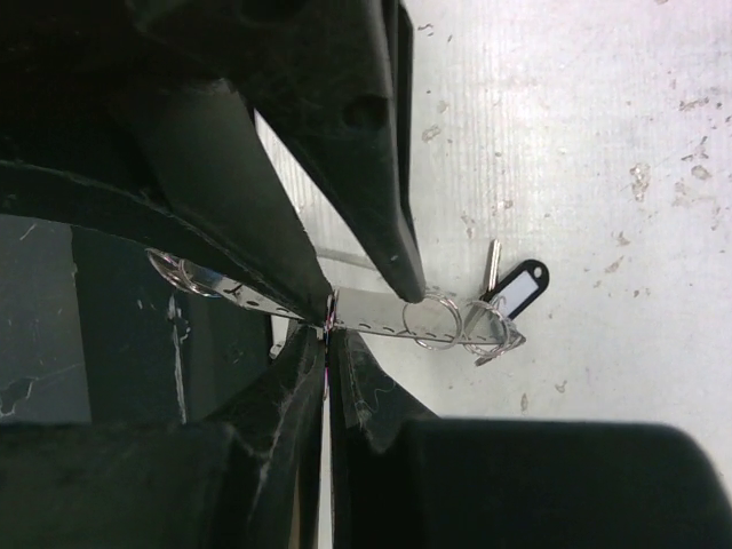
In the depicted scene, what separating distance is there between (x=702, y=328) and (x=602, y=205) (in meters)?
0.09

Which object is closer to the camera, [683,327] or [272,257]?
[272,257]

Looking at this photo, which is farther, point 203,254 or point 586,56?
point 586,56

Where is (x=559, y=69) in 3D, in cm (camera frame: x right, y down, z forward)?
(11.2, -11.9, 29.3)

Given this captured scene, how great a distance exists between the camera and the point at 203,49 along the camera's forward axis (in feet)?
0.18

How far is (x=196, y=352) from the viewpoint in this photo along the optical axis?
1.079 feet

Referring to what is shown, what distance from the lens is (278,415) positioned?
0.258 ft

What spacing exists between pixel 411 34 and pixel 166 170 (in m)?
0.08

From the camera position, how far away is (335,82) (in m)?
0.07

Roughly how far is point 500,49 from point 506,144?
0.06 meters

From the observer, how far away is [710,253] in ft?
0.97

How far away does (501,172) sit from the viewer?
0.988 feet

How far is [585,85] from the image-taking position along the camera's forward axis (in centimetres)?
29.2

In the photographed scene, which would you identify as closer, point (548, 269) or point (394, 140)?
point (394, 140)

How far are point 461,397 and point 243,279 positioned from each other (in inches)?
9.00

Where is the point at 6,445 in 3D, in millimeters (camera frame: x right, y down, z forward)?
(-24, 12, 32)

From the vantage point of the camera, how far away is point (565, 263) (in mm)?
303
